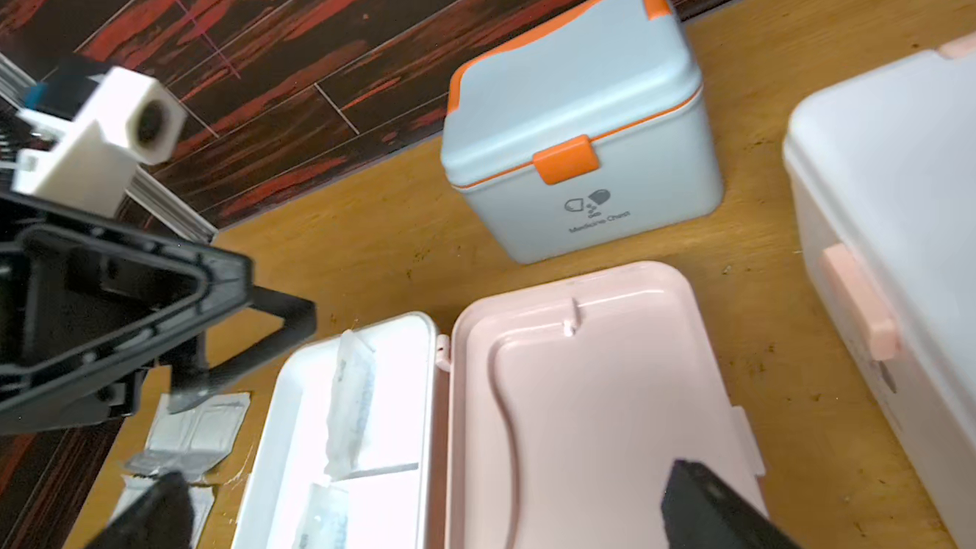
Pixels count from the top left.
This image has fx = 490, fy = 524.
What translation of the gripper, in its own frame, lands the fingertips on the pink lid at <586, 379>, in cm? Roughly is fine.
10 right, 14 down, 17 forward
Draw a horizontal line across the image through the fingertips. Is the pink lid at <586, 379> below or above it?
above
